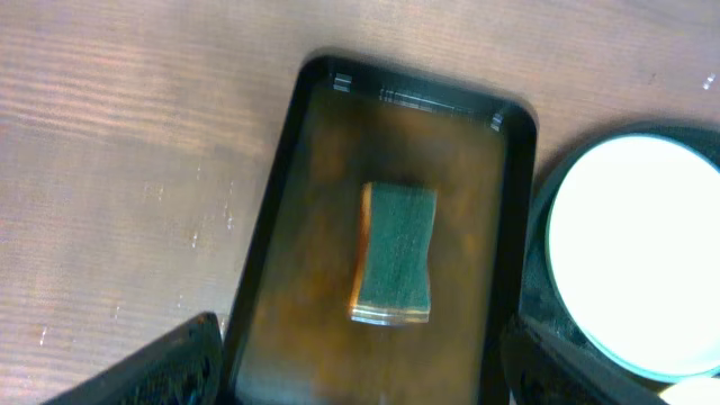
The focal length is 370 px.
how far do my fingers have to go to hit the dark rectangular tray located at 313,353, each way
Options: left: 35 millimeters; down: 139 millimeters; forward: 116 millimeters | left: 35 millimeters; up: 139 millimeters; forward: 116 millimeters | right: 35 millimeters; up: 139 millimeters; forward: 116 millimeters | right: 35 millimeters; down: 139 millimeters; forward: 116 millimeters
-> left: 35 millimeters; down: 139 millimeters; forward: 116 millimeters
